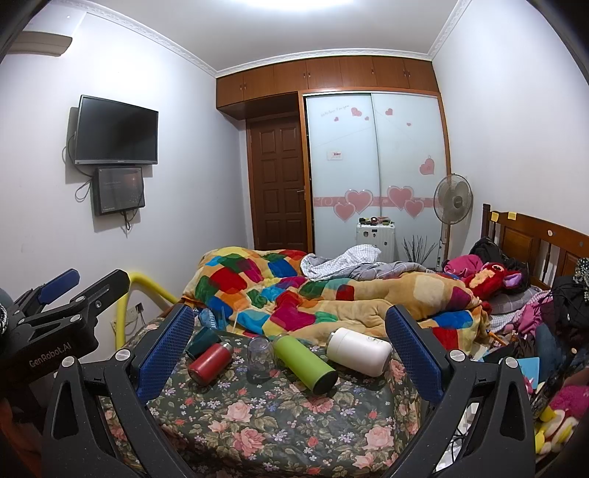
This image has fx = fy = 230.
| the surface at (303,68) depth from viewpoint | 1.96 m |
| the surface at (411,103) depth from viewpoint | 1.79 m |
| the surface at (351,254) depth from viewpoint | 1.22 m |
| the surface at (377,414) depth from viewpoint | 0.32 m |
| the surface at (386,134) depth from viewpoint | 1.97 m |
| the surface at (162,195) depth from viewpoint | 1.64 m |
